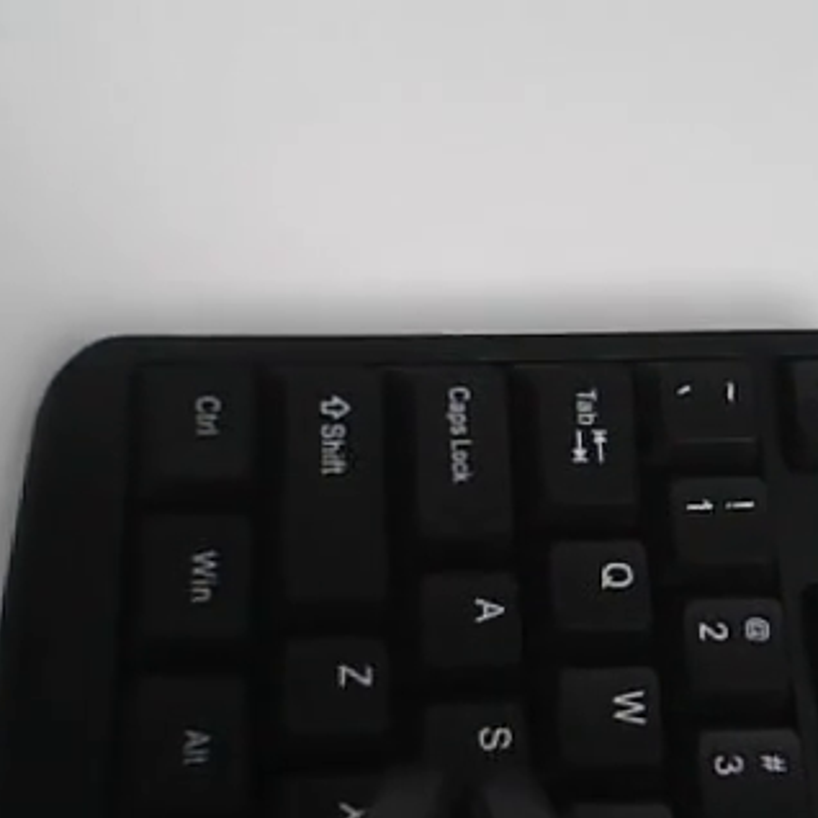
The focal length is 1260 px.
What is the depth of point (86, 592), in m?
0.180
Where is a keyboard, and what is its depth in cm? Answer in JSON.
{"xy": [657, 572], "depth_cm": 18.4}
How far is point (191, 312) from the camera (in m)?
0.212
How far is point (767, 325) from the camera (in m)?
0.222
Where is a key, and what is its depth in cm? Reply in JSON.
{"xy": [330, 405], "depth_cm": 18.7}
